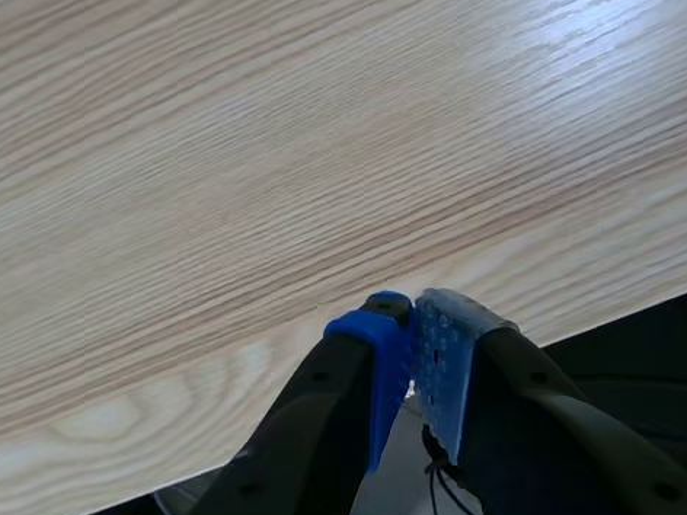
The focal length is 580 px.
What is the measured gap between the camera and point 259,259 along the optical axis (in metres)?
0.19

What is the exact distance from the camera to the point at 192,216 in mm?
199

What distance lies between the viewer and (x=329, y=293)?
0.18 m

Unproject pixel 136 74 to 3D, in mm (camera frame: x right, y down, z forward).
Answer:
(-75, -66, 213)

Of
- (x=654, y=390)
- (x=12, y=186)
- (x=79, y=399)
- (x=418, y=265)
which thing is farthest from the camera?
(x=654, y=390)

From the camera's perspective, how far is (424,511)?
2.623 ft

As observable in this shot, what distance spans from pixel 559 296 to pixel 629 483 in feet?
0.36

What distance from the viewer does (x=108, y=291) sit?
8.01 inches

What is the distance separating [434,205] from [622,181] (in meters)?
0.06

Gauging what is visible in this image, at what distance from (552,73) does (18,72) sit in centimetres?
19.6

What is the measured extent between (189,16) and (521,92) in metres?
0.12

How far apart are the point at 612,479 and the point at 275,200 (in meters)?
0.15

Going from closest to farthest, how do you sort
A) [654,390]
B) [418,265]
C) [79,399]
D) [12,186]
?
[418,265] < [79,399] < [12,186] < [654,390]

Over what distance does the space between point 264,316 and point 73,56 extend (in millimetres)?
126

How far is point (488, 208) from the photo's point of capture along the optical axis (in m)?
0.17

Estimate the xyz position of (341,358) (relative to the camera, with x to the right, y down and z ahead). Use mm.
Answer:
(0, 17, 95)

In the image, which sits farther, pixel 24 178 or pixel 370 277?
pixel 24 178

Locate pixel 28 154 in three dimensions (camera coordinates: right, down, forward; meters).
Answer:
(-0.118, -0.038, 0.220)

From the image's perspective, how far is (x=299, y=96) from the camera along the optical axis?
0.642 ft

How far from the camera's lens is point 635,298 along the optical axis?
0.16m

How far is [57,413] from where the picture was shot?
201 mm

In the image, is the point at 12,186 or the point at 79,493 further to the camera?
the point at 12,186
